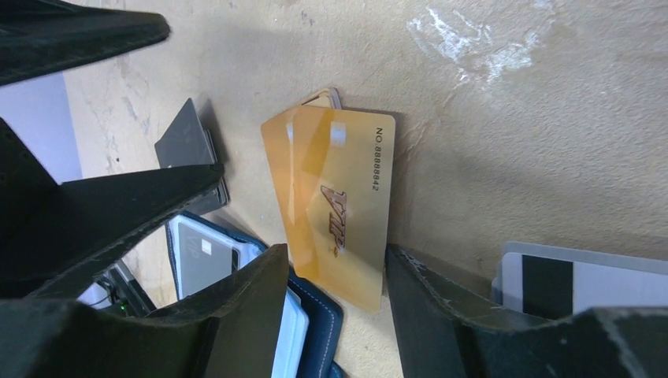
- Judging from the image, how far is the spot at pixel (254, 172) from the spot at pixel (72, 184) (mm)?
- They're about 91 mm apart.
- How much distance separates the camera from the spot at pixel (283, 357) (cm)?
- 20.4 cm from the camera.
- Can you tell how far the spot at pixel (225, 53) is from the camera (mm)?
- Roughly 207 mm.
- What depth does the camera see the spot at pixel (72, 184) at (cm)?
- 15.8 cm.
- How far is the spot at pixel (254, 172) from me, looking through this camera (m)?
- Its depth is about 0.214 m.
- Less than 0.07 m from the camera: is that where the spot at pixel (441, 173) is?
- no
